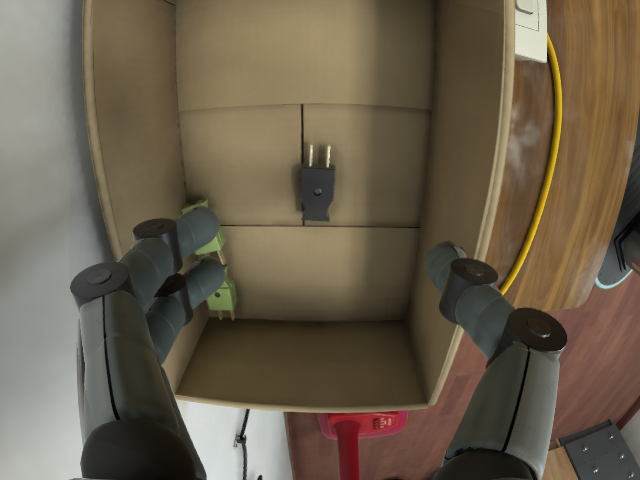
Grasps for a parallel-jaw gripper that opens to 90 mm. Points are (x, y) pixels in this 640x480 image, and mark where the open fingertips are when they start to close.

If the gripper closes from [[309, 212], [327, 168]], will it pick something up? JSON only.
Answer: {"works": false, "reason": "too_narrow"}

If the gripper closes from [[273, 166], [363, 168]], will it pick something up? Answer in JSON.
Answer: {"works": true}

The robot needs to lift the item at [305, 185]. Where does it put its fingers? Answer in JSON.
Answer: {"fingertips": [[287, 177], [348, 182]]}

